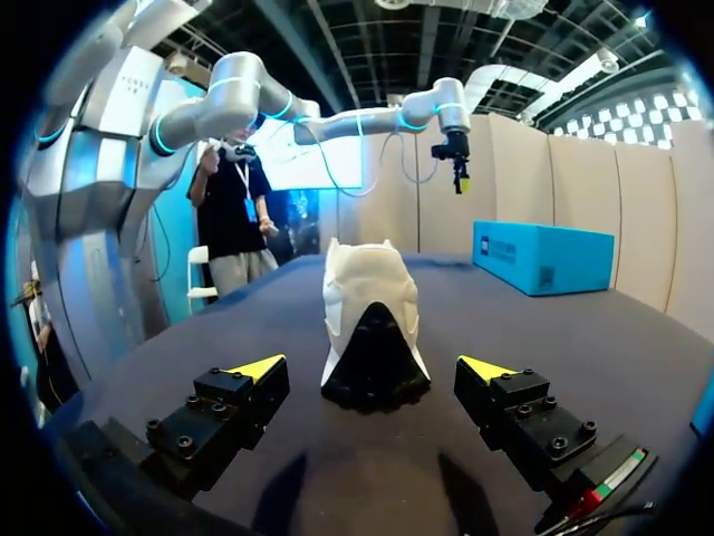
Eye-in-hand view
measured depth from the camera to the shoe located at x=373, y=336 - 0.150 m.
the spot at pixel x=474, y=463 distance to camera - 0.102 m.
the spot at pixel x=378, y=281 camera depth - 0.160 m.
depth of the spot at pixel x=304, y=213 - 2.183 m.
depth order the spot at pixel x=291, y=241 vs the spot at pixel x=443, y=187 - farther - The spot at pixel x=291, y=241.
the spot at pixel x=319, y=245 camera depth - 2.211 m.
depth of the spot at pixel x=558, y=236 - 0.355 m.
